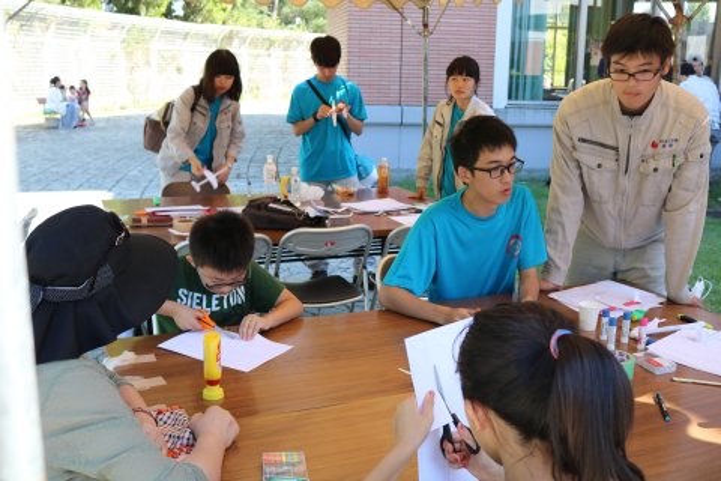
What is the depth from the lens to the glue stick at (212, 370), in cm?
182.3
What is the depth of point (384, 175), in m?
4.828
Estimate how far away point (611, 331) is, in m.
2.191
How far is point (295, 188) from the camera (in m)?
4.463
